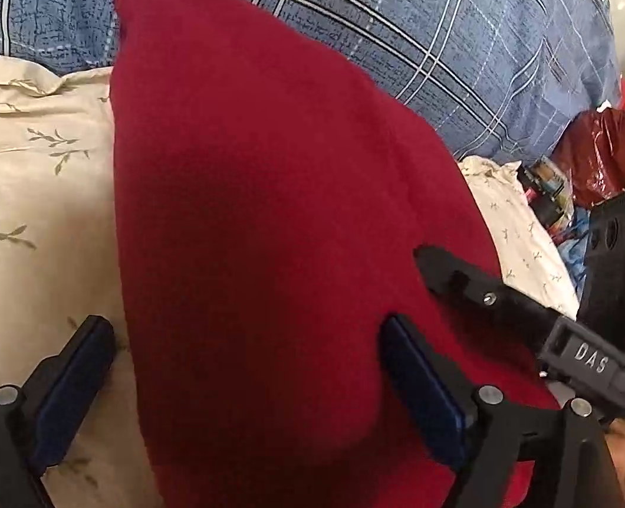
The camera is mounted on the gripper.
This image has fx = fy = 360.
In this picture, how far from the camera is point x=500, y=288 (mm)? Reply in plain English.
Looking through the camera, point x=500, y=288 is about 140 millimeters away.

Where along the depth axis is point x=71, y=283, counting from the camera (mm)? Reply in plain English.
From the lens, point x=71, y=283 is about 99 millimeters away.

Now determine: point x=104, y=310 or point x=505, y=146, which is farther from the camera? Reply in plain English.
Comparing point x=104, y=310 with point x=505, y=146, the object at greater depth is point x=505, y=146.

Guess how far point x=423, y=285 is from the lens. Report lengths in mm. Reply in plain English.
Along the camera's viewing axis, point x=423, y=285 is 146 millimeters out.

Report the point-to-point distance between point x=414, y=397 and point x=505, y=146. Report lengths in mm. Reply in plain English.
The straight-line distance between point x=414, y=397 and point x=505, y=146 is 446 millimeters.

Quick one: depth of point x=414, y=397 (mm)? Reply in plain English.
Point x=414, y=397 sits 97 millimeters from the camera.

